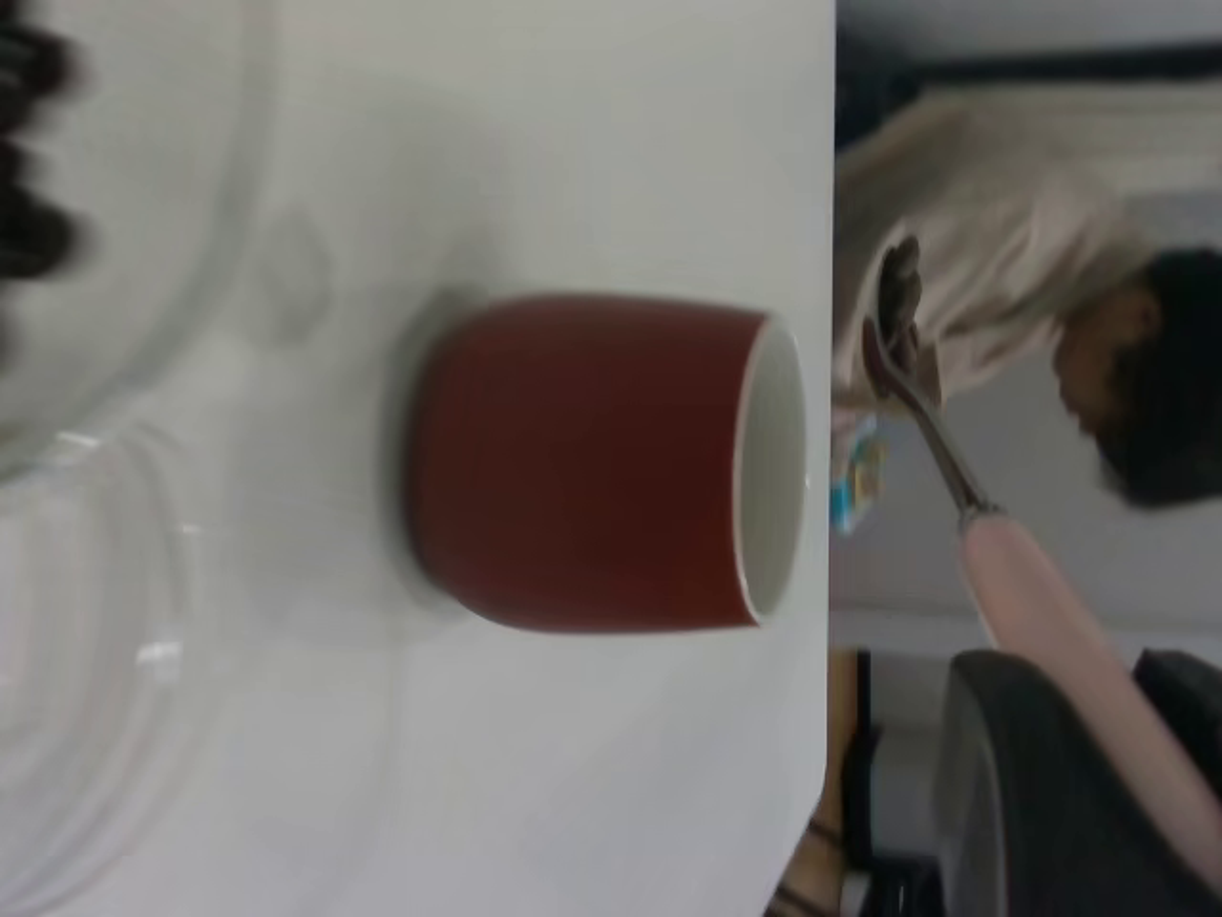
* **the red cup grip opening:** 10.8cm
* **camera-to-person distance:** 120.5cm
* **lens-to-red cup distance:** 27.5cm
